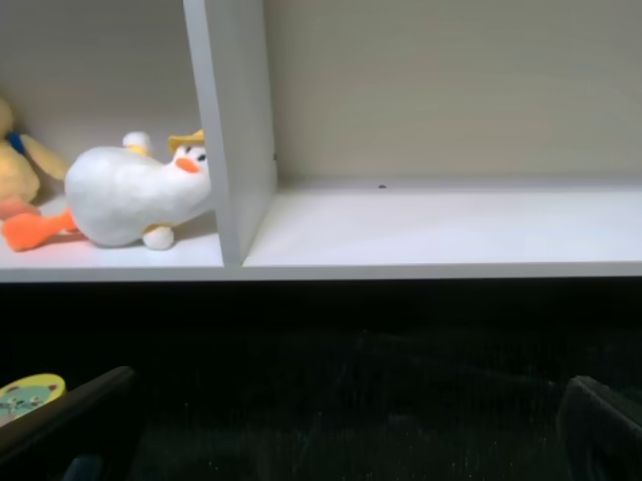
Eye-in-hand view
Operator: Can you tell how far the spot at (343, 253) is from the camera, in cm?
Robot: It's roughly 34.2 cm from the lens.
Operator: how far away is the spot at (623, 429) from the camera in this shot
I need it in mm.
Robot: Looks like 73 mm.
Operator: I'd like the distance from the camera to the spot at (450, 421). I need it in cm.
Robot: About 28.5 cm from the camera.
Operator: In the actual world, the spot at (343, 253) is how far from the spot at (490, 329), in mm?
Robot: The distance is about 142 mm.
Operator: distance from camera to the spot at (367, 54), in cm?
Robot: Its depth is about 41.9 cm.
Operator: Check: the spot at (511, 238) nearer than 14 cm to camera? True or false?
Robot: false
